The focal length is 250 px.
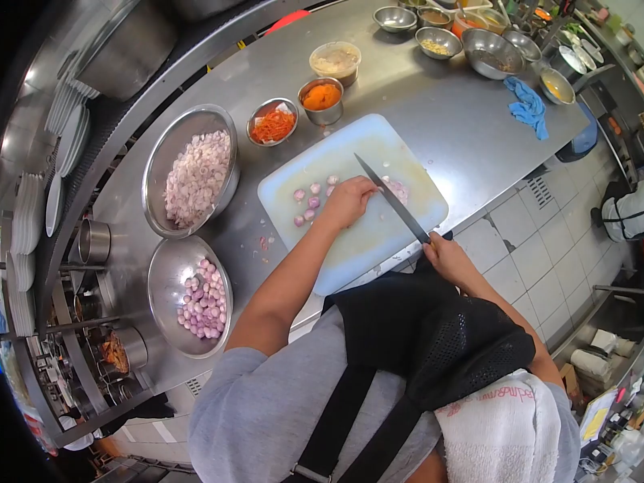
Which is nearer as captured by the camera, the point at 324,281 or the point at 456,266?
the point at 456,266

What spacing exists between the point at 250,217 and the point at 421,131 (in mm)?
523

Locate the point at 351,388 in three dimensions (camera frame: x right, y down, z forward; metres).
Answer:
(0.020, 0.124, 0.183)

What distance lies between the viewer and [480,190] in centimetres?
54.7

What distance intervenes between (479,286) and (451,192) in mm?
285

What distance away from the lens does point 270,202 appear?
60.9 centimetres

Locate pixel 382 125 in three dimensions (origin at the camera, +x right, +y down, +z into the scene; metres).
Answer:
(0.150, -0.302, 0.583)

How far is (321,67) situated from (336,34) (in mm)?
320

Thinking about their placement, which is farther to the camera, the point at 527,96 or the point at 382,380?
the point at 527,96

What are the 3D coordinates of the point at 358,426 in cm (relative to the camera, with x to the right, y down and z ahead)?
(2.2, 14.2, 15.0)

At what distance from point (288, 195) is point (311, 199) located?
0.067 m

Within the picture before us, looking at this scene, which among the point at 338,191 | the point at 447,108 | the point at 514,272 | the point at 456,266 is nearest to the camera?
the point at 456,266

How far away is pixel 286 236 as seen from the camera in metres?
0.591

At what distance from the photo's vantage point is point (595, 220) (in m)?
1.032

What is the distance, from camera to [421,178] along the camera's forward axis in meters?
0.563

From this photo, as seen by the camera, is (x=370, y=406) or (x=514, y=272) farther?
(x=514, y=272)

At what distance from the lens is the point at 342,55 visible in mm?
566

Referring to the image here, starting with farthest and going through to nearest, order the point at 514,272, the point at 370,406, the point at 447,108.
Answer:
the point at 514,272, the point at 447,108, the point at 370,406

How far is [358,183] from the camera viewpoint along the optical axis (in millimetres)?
486

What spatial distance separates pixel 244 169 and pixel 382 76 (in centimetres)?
50.6

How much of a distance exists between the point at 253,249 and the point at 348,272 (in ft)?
0.853

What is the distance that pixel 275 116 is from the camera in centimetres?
64.3

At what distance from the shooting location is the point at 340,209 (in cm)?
47.6
